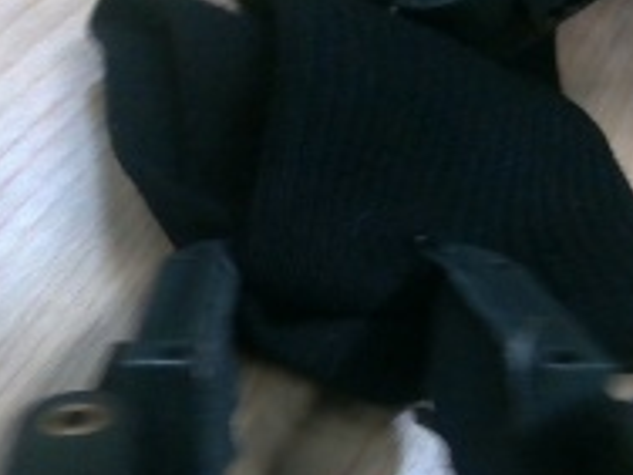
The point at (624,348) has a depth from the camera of 0.101m.
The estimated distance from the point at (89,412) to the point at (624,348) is 0.072m.
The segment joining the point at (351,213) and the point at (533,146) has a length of 0.034m.
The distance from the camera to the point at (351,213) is 0.099m.
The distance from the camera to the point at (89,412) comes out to 0.065m.
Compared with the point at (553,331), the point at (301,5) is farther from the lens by 0.033m.
